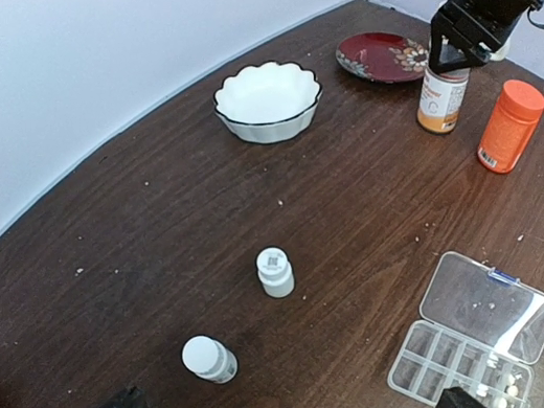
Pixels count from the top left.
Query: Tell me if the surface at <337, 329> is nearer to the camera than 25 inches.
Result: yes
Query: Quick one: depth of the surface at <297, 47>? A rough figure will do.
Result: around 23 inches
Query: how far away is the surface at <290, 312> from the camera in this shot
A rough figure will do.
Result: around 12 inches
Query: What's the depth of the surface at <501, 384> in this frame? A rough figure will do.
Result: around 9 inches
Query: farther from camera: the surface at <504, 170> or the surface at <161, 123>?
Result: the surface at <161, 123>
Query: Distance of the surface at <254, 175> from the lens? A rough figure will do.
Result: around 16 inches
